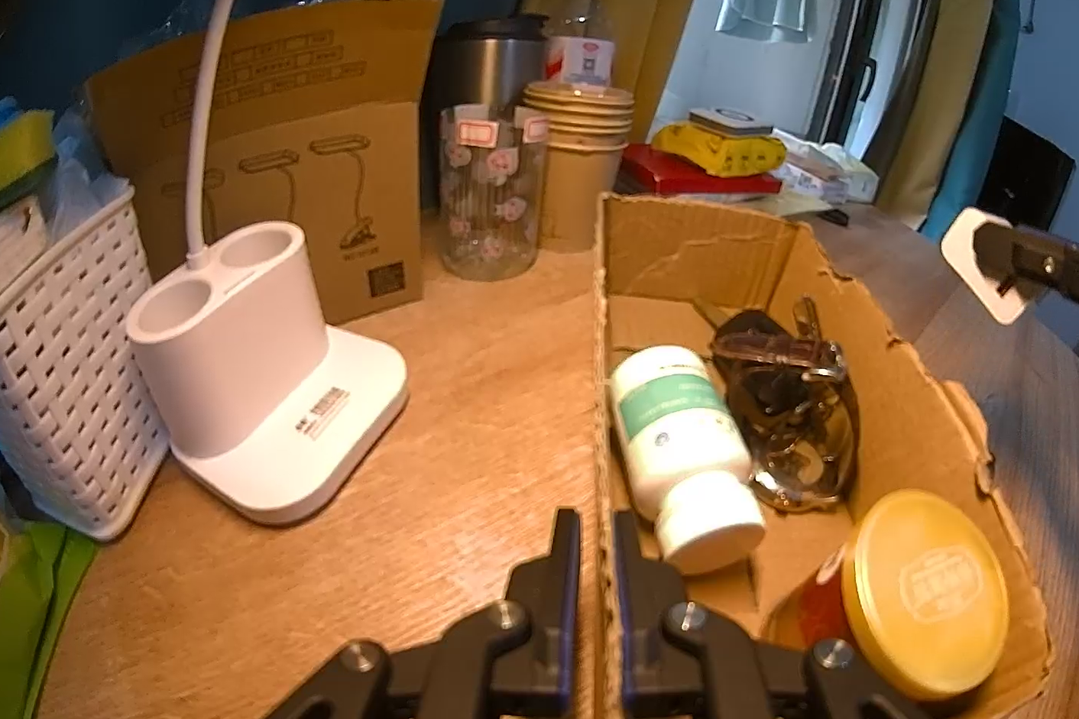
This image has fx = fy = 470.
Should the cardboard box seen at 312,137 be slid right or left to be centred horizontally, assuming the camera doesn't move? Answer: Right
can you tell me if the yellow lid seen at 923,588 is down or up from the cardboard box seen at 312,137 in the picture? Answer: Down
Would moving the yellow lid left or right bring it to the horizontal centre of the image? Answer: Left
